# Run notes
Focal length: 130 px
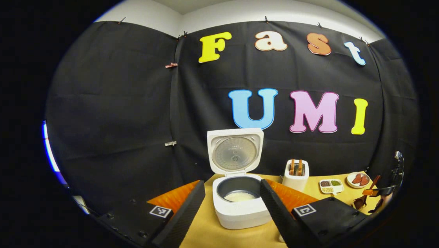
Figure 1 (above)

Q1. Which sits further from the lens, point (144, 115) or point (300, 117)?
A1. point (144, 115)

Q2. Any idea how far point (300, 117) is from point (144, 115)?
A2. about 106.0 cm

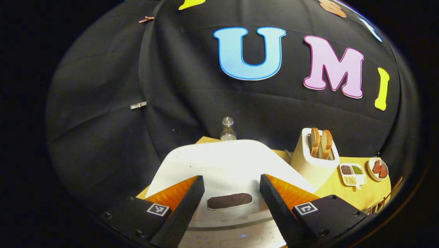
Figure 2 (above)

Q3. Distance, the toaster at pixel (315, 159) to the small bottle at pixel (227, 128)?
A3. about 30.2 cm

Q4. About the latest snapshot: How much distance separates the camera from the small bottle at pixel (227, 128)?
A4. about 42.3 cm

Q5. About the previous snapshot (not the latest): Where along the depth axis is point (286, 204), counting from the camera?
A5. about 7.4 cm

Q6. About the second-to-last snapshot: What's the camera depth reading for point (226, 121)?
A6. about 88.6 cm

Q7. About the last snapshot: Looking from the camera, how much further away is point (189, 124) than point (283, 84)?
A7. about 28.4 cm

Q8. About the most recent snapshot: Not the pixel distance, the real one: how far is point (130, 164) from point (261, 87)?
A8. about 92.7 cm

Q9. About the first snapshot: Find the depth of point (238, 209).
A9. about 29.7 cm

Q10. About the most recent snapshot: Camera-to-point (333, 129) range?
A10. about 43.3 cm

